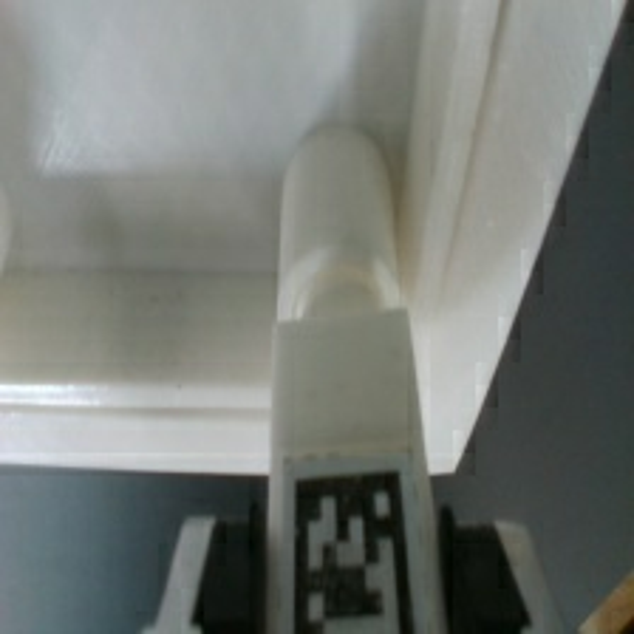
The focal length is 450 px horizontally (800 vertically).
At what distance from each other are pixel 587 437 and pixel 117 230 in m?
0.20

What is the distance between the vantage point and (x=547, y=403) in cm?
19.4

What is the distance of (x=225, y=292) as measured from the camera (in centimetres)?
14.9

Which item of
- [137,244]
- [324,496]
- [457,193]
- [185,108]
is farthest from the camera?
[137,244]

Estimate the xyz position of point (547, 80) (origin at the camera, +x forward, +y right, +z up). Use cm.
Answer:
(8.9, 4.5, 2.6)

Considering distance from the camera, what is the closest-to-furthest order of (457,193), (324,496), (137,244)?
(324,496)
(457,193)
(137,244)

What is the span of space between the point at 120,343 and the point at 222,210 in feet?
0.13

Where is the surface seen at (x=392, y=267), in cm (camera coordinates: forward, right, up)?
(11.7, 1.8, 0.7)

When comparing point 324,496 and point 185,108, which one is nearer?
point 324,496

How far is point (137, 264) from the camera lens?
0.490 feet

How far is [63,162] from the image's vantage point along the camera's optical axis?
0.13 meters

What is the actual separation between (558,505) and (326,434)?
0.678ft

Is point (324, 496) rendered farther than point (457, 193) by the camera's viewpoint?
No

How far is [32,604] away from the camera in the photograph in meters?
0.30

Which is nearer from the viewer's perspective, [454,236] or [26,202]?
[454,236]

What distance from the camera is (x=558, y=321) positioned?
0.554 feet

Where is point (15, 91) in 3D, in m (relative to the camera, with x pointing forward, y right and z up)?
(0.120, -0.082, 0.033)

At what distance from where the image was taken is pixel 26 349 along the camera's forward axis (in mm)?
138

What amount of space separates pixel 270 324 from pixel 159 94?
0.05m

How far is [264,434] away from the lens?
0.15 m

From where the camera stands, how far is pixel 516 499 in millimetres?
235

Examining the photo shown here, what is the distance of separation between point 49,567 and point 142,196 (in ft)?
0.67

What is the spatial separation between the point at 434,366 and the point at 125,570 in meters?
0.22
